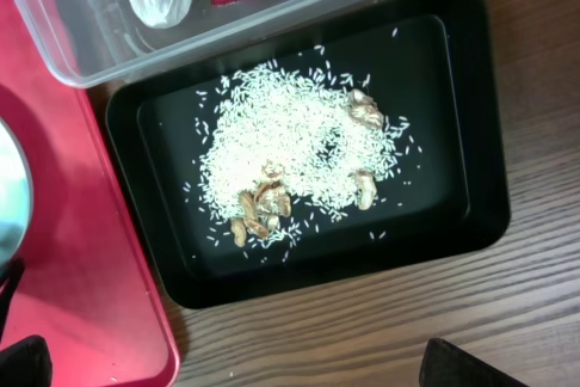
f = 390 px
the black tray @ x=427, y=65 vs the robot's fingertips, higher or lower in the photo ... higher
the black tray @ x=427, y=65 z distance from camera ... 11.4 in
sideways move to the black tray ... 5.7 in right
